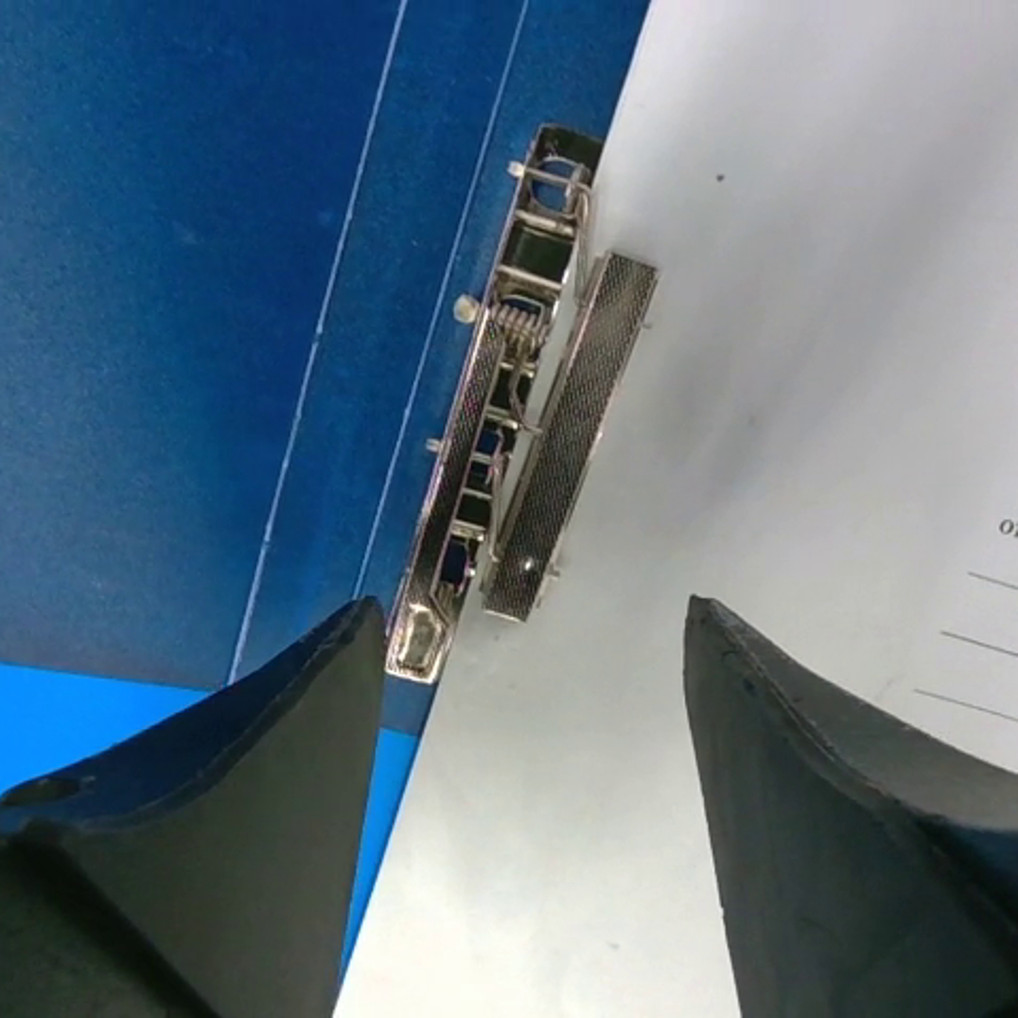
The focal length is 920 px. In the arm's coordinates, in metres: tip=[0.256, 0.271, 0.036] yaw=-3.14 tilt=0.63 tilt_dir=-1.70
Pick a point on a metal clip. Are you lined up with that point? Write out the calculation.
Metal clip: at (505, 440)
Spot straight below the gripper: (523, 574)
Error right in the picture ≈ -0.003 m
Error up in the picture ≈ 0.026 m
Picture right, in the arm's axes = (cos(yaw), sin(yaw)) = (cos(-3.14), sin(-3.14)) = (-1.000, -0.002)
Picture up, in the arm's axes = (-sin(yaw), cos(yaw)) = (0.002, -1.000)
Move = error right × picture right + error up × picture up = -0.003 × (-1.000, -0.002) + 0.026 × (0.002, -1.000) = (0.003, -0.026) m
Goal = tip + move = (0.256, 0.271) + (0.003, -0.026) = (0.259, 0.245) m
Distance to move = √(0.003² + (-0.026)²) = 0.026 m
Lined up (within 0.02 m)? 0.026 ≥ 0.02, so no
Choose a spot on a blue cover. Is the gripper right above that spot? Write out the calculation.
Blue cover: at (7, 321)
Spot straight below the gripper: (523, 574)
Error right in the picture ≈ -0.087 m
Error up in the picture ≈ 0.047 m
Picture right, in the arm's axes = (cos(yaw), sin(yaw)) = (cos(-3.14), sin(-3.14)) = (-1.000, -0.002)
Picture up, in the arm's axes = (-sin(yaw), cos(yaw)) = (0.002, -1.000)
Move = error right × picture right + error up × picture up = -0.087 × (-1.000, -0.002) + 0.047 × (0.002, -1.000) = (0.087, -0.047) m
Goal = tip + move = (0.256, 0.271) + (0.087, -0.047) = (0.343, 0.224) m
Distance to move = √(0.087² + (-0.047)²) = 0.099 m
Lined up (within 0.02 m)? 0.099 ≥ 0.02, so no
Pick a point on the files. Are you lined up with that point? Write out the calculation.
Files: at (919, 321)
Spot straight below the gripper: (523, 574)
Error right in the picture ≈ 0.072 m
Error up in the picture ≈ 0.046 m
Picture right, in the arm's axes = (cos(yaw), sin(yaw)) = (cos(-3.14), sin(-3.14)) = (-1.000, -0.002)
Picture up, in the arm's axes = (-sin(yaw), cos(yaw)) = (0.002, -1.000)
Move = error right × picture right + error up × picture up = 0.072 × (-1.000, -0.002) + 0.046 × (0.002, -1.000) = (-0.072, -0.046) m
Goal = tip + move = (0.256, 0.271) + (-0.072, -0.046) = (0.184, 0.225) m
Distance to move = √((-0.072)² + (-0.046)²) = 0.085 m
Lined up (within 0.02 m)? 0.085 ≥ 0.02, so no
